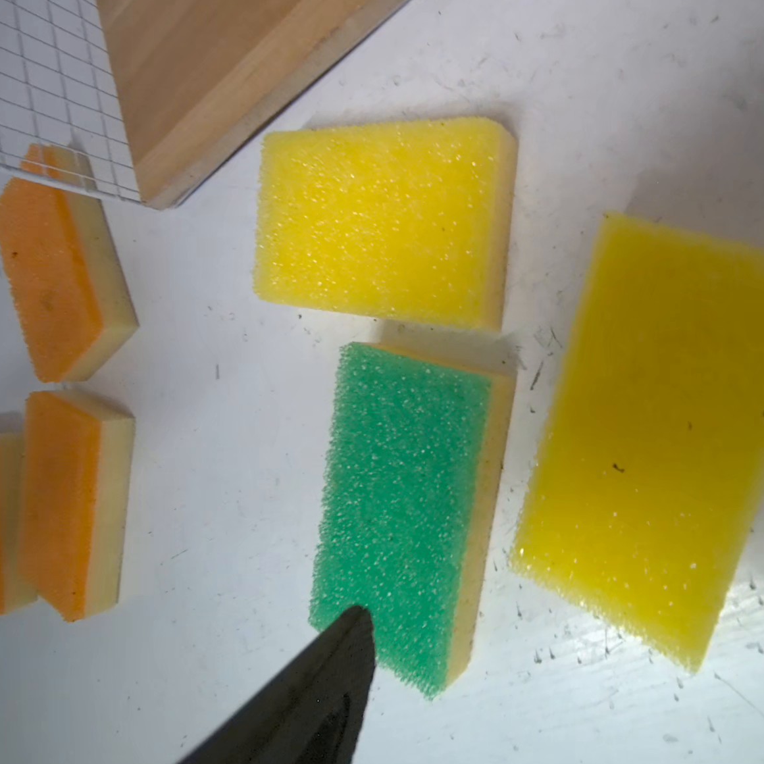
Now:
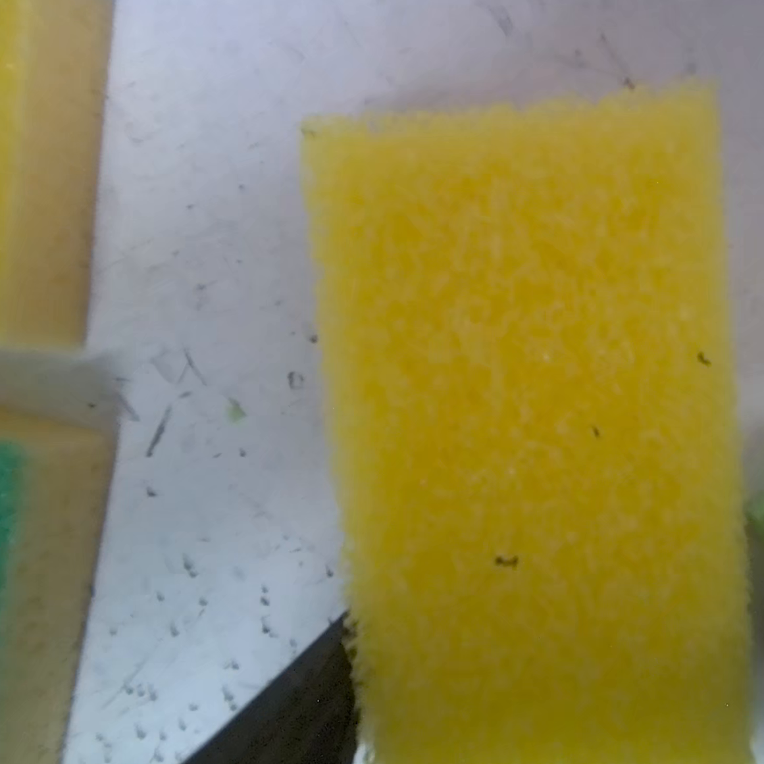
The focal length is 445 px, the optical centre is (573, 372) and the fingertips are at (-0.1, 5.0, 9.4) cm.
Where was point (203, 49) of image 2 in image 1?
[563, 158]
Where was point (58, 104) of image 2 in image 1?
[501, 203]
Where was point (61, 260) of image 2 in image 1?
[497, 284]
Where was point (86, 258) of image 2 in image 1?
[503, 281]
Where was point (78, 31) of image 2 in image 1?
[508, 164]
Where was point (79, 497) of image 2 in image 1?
[503, 410]
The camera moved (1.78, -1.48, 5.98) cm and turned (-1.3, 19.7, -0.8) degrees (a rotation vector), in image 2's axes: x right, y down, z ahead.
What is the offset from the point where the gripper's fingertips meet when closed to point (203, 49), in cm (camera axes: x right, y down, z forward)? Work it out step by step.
Match in image 1: (563, 158)
Lens distortion: small
Without the rotation = (563, 158) rotated by (1.3, -19.7, 0.8) degrees = (405, 129)
Shift in x = 405 − 203 = 202 px
Pixels from centre = 405 − 573 = -168 px
Depth = (focal length × move right − pixels from centre × move ahead) ÷ shift = (445 × 1.78 − (-168) × 5.98) ÷ 202 = (792.1 − (-1004.64)) ÷ 202 = 1796.74 ÷ 202 = 8.9 cm
Right of the camera ≈ -7.4 cm
Down from the camera ≈ -6.1 cm
From the fingertips = (right, down, depth) − fingertips = (-7.4, -6.1, 8.9) − (-0.1, 5.0, 9.4) = (-7.3, -11.1, -0.5) cm
Between the fingers? no
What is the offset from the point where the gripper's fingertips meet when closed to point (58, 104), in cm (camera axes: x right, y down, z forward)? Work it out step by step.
Match in image 1: (501, 203)
Lens distortion: small
Without the rotation = (501, 203) rotated by (1.3, -19.7, 0.8) degrees = (329, 167)
Shift in x = 329 − 58 = 271 px
Pixels from centre = 329 − 573 = -244 px
Depth = (focal length × move right − pixels from centre × move ahead) ÷ shift = (445 × 1.78 − (-244) × 5.98) ÷ 271 = (792.1 − (-1459.12)) ÷ 271 = 2251.22 ÷ 271 = 8.3 cm
Right of the camera ≈ -9.7 cm
Down from the camera ≈ -4.7 cm
From the fingertips = (right, down, depth) − fingertips = (-9.7, -4.7, 8.3) − (-0.1, 5.0, 9.4) = (-9.6, -9.7, -1.1) cm
Between the fingers? no
